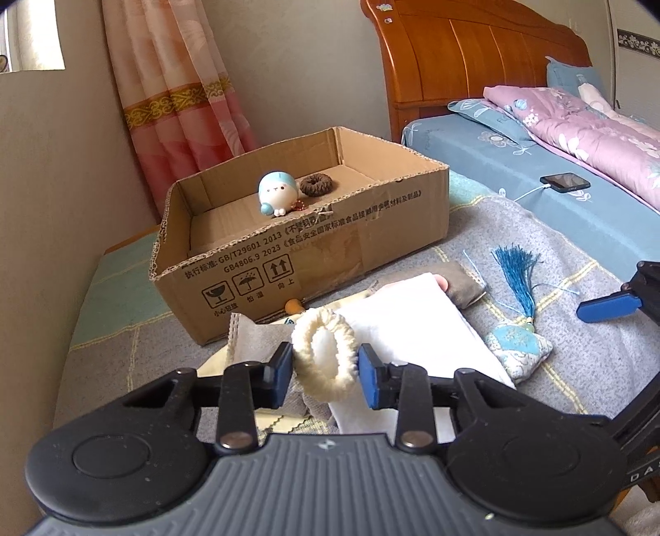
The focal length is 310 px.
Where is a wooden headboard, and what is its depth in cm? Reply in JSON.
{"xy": [443, 51], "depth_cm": 93.7}
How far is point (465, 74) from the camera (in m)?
0.994
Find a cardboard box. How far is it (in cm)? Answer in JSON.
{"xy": [221, 259], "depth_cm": 19.6}
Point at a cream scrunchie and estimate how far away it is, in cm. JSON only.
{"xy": [321, 388], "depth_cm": 13.4}
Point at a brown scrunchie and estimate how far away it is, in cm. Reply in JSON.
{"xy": [317, 185], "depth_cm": 36.0}
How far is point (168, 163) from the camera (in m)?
0.699
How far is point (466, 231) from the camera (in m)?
0.283
